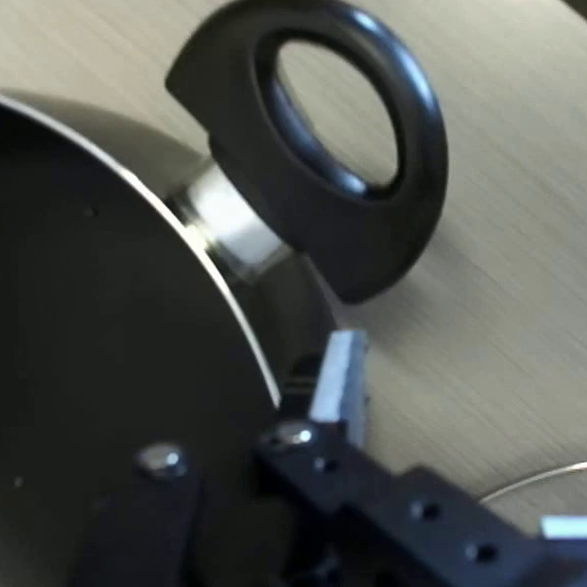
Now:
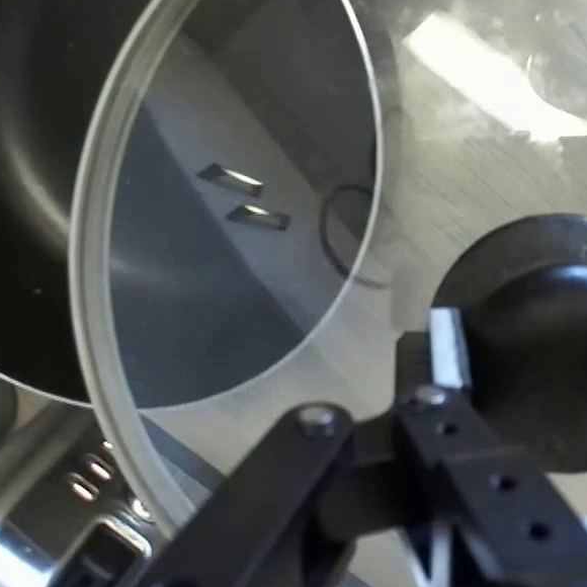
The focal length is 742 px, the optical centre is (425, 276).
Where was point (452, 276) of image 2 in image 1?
moved
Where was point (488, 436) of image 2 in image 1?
on the gripper
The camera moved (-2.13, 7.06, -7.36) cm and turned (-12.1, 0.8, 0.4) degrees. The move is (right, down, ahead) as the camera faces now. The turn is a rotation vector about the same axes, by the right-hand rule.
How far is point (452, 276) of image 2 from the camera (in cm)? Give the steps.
Match in image 1: it moved, so can't triangulate
Estimated depth ~ 17.6 cm
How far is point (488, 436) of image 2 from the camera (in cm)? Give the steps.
Match in image 1: it moves with the camera, so can't triangulate
Estimated depth ~ 11.2 cm
